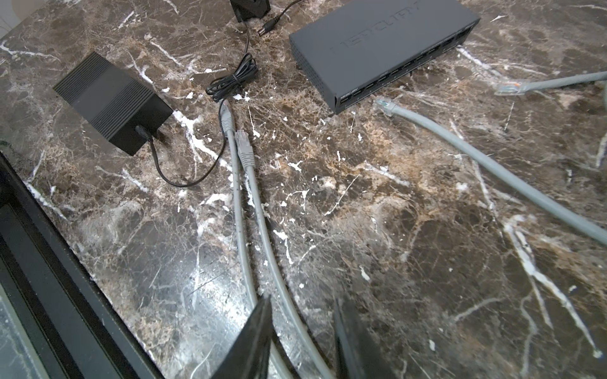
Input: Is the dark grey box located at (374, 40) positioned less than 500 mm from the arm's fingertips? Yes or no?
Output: yes
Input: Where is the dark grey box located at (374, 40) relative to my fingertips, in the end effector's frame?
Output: 73 mm to the right, then 115 mm up, then 186 mm forward
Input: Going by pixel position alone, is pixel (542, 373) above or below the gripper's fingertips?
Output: below
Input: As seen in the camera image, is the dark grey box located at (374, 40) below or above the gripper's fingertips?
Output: above
